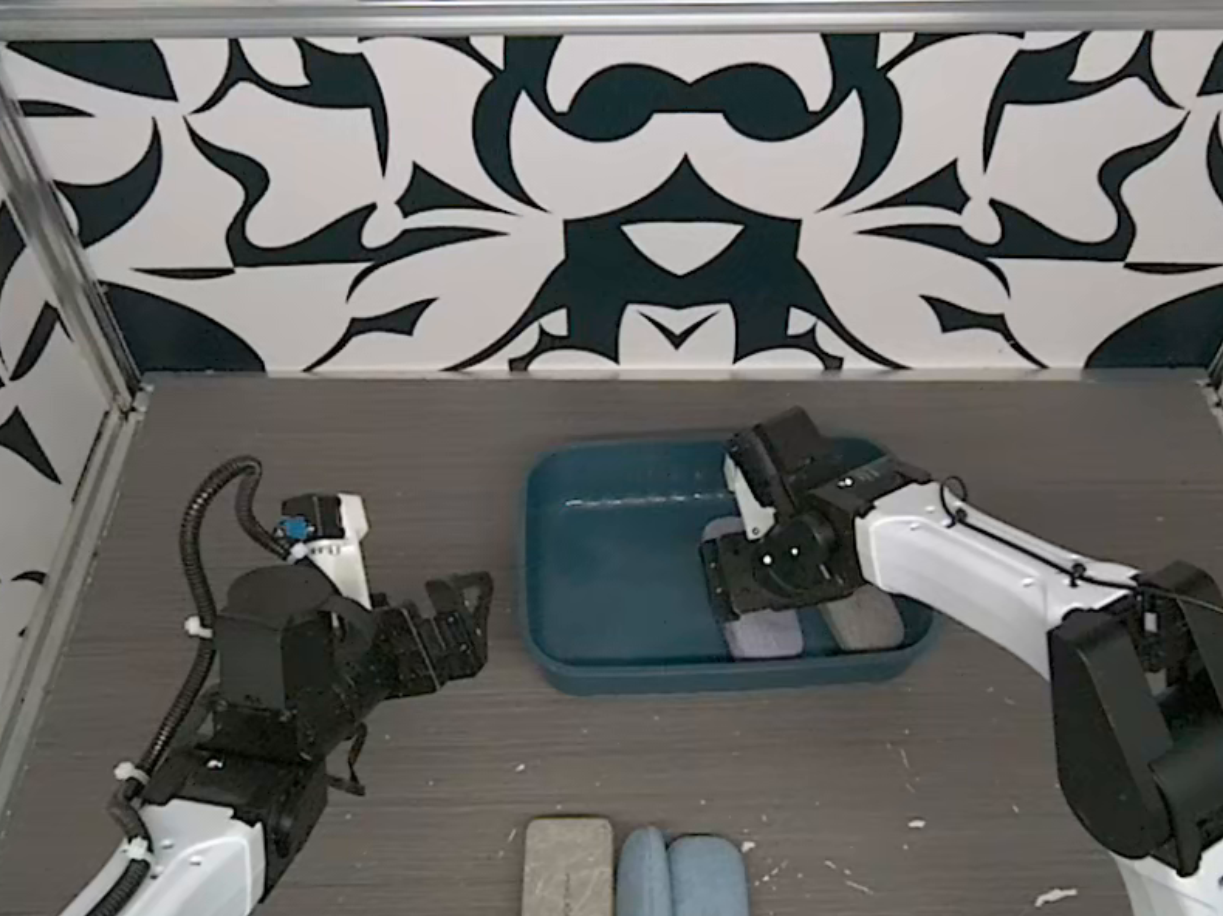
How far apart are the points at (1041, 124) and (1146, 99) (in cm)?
8.9
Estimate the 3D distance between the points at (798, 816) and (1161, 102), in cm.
70.1
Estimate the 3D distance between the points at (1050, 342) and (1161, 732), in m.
0.760
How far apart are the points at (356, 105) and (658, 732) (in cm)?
60.2
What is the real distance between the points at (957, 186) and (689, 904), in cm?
70.1
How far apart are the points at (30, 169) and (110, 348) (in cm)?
21.1
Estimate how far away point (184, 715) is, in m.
0.657
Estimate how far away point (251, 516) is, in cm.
70.7
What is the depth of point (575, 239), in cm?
114.6
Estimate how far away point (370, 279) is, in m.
1.183
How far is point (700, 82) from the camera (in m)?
1.023
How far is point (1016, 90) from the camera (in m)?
1.028
